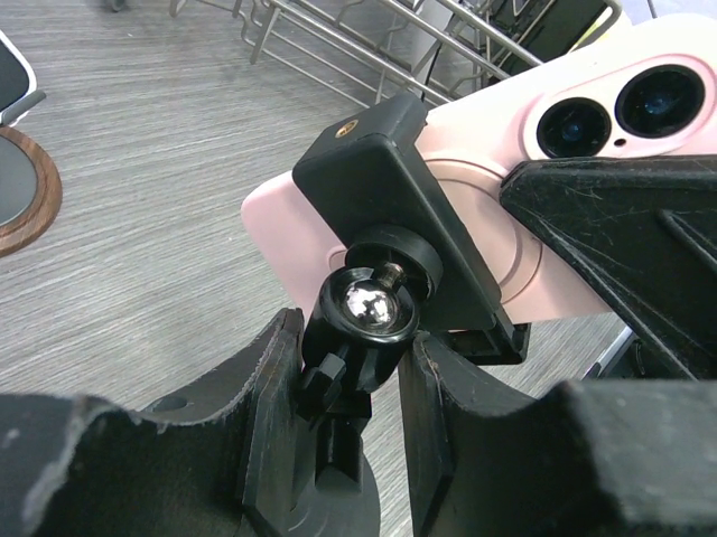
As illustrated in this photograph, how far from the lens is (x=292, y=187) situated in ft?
0.460

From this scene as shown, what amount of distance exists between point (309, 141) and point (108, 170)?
16.0 cm

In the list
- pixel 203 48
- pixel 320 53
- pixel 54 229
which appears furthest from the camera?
pixel 320 53

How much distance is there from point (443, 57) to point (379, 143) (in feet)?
1.566

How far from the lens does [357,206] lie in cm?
12.3

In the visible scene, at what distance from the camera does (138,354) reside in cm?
24.7

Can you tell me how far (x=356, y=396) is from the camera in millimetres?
117

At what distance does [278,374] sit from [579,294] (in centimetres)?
9.1

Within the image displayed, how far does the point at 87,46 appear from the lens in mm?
314

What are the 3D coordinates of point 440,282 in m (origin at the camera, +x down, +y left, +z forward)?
(0.003, -0.024, 0.131)

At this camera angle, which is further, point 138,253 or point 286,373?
point 138,253

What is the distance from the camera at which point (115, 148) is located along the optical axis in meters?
0.291

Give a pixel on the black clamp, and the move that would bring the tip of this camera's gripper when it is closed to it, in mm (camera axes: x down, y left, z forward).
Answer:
(392,201), offset (-37, -12, -32)

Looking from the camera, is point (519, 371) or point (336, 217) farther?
point (519, 371)

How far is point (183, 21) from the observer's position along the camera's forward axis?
367mm

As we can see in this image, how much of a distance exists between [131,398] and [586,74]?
250 millimetres

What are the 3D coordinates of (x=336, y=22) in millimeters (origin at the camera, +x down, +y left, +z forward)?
(-257, 24, 452)

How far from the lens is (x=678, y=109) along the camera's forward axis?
3.83 inches
